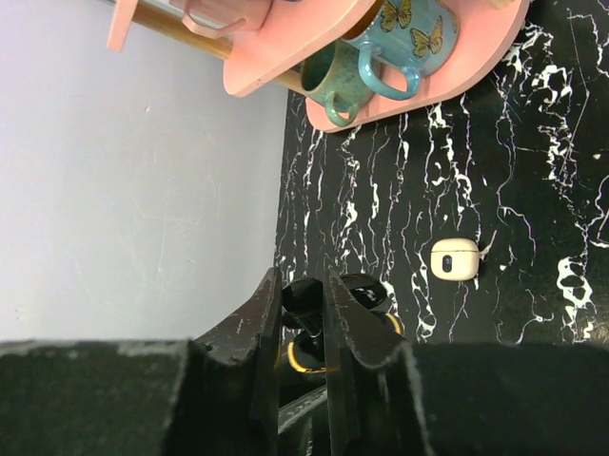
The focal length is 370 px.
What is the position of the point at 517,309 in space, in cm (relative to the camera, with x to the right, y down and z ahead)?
(19.8, 7.3, 35.1)

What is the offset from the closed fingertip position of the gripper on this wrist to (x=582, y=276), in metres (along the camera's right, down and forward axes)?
(0.234, 0.019, 0.162)

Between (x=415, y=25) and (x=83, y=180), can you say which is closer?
(x=415, y=25)

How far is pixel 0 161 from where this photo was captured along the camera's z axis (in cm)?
56.8

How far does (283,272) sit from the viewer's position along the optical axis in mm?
724

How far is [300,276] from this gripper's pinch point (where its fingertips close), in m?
0.527

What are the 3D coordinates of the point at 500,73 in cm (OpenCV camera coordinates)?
(21.0, -17.4, 40.4)

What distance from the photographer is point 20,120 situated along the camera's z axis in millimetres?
587

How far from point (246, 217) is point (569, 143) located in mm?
583

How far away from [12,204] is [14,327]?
188 mm

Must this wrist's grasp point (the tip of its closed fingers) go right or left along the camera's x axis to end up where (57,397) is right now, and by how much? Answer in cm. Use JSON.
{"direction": "left", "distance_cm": 1.9}

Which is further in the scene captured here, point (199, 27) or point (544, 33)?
point (199, 27)

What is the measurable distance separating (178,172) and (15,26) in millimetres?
333

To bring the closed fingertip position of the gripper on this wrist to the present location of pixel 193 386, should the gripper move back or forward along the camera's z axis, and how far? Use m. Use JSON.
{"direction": "back", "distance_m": 0.106}

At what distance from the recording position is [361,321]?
92 mm

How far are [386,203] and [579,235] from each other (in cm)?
24.0

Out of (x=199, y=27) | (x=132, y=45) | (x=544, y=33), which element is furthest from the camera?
(x=132, y=45)

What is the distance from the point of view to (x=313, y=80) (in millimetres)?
540

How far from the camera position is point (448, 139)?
44.9 cm

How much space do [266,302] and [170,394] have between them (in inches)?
2.74

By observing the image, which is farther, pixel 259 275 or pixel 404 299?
pixel 259 275

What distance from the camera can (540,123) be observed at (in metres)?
0.360

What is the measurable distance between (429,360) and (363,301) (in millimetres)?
144

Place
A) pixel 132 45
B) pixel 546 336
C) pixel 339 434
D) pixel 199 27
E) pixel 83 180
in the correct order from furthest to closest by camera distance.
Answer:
pixel 132 45 > pixel 83 180 > pixel 199 27 > pixel 546 336 > pixel 339 434

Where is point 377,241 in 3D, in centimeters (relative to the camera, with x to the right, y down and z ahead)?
(9.7, 1.4, 52.4)

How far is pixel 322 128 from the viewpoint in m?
0.639

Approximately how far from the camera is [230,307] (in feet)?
2.448
